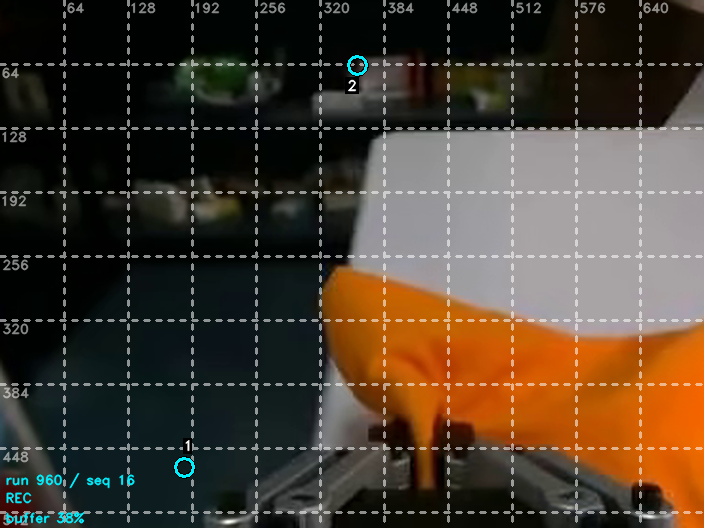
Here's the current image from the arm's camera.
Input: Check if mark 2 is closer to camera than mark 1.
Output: no
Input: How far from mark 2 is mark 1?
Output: I'd say 3.8 ft.
